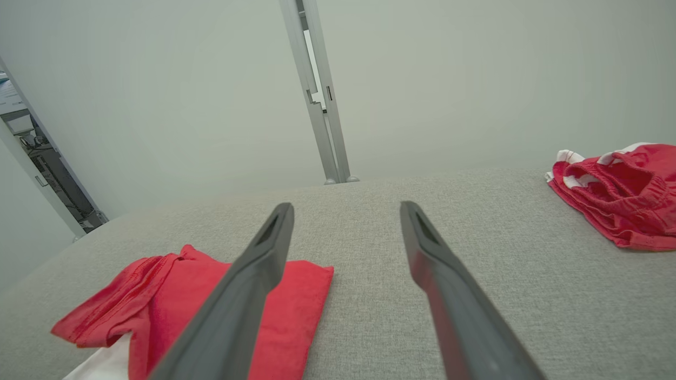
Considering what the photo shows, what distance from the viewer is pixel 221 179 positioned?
0.889 meters

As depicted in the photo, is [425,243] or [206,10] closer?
[425,243]

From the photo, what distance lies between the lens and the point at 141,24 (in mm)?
688

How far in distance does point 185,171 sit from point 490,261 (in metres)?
0.934

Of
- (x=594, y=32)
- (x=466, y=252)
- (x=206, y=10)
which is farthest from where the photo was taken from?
(x=206, y=10)

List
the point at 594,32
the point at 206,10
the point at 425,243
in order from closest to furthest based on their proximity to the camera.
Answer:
the point at 425,243 < the point at 594,32 < the point at 206,10

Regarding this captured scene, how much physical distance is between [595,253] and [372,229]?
0.216m

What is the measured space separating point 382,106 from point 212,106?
487 millimetres

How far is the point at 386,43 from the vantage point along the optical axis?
2.038 ft

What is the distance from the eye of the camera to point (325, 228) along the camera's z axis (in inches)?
13.94

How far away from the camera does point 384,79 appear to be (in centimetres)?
66.1

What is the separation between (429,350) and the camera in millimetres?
199

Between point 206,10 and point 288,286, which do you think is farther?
point 206,10

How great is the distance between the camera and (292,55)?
0.669 metres

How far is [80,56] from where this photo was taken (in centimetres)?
75.9

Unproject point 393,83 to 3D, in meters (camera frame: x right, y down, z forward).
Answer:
(0.137, -0.265, 0.661)

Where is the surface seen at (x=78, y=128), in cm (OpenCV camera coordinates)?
(-90.3, -21.3, 88.8)

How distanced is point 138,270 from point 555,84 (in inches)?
33.29

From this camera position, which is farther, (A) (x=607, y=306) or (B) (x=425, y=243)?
(A) (x=607, y=306)

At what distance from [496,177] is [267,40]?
0.605 m

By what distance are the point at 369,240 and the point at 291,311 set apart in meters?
0.127

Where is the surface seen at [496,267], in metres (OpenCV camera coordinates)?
(0.148, 0.073, 0.248)

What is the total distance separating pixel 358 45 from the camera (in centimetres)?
63.4
